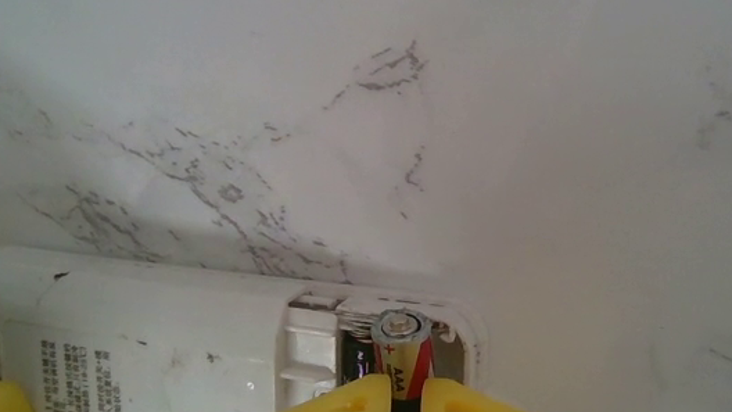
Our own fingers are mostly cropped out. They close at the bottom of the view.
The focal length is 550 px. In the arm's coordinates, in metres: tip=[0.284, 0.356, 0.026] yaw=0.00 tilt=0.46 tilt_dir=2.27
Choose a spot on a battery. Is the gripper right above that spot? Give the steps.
Battery: at (401, 330)
Spot straight below the gripper: (431, 372)
Error right in the picture: about -0.001 m
Error up in the picture: about 0.013 m
Picture right, in the arm's axes = (cos(yaw), sin(yaw)) = (cos(0.00), sin(0.00)) = (1.000, 0.000)
Picture up, in the arm's axes = (-sin(yaw), cos(yaw)) = (0.000, 1.000)
Move = error right * picture right + error up * picture up = -0.001 * (1.000, 0.000) + 0.013 * (0.000, 1.000) = (-0.001, 0.013) m
Goal = tip + move = (0.284, 0.356) + (-0.001, 0.013) = (0.283, 0.369) m
Distance to move = sqrt((-0.001)^2 + 0.013^2) = 0.013 m
Lined up (within 0.02 m)? 0.013 < 0.02, so yes
